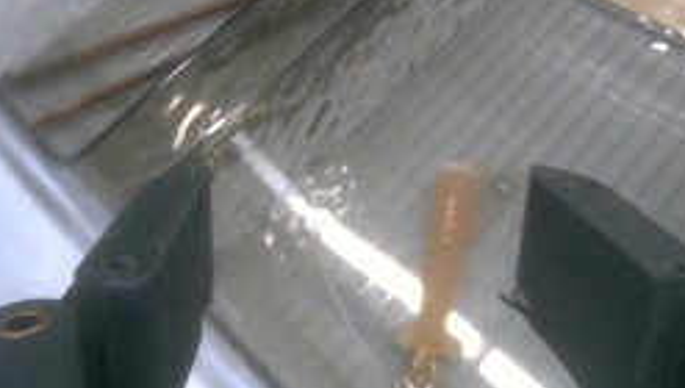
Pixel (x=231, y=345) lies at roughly 25.5 centimetres from the camera.
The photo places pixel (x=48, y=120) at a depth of 31.6 centimetres.
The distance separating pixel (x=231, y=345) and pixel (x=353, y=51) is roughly 13.5 centimetres.
